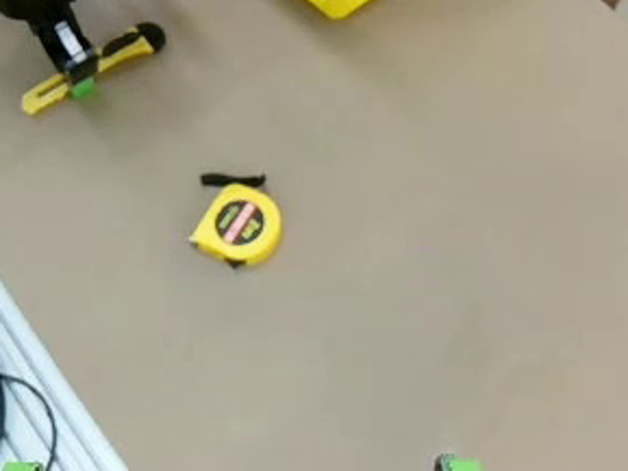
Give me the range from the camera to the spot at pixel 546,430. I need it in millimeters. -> Its depth is about 544 millimeters.
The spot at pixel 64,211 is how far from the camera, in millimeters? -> Close to 673 millimeters.
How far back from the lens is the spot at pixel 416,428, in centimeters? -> The spot at pixel 416,428 sits about 55.8 centimeters away.
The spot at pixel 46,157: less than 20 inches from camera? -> no
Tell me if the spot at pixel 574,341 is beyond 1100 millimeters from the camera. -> no
